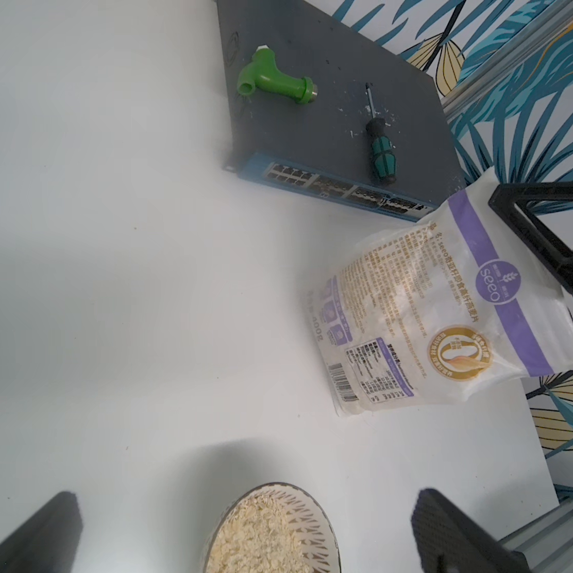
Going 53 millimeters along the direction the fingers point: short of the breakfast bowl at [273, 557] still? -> Yes
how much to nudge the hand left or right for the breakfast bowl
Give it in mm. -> Right 21 millimeters
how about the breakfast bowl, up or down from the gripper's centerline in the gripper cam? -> Down
